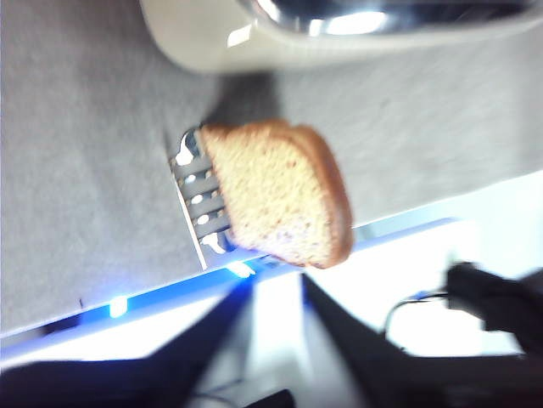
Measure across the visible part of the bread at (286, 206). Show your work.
Real size ≈ 10.8 cm
Edges: (259, 122), (305, 265)
Size in pixels = √((305 - 259)² + (265 - 122)²) = 150 px
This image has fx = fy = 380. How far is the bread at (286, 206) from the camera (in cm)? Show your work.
Depth = focal length × real size / size in pixels = 380 × 10.8 / 150 = 27.4 cm
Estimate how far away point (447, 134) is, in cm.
46.5
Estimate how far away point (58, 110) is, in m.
0.28
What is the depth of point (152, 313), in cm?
9.9
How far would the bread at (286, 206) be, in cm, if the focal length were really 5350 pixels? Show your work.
Depth = focal length × real size / size in pixels = 5350 × 10.8 / 150 = 385.2 cm
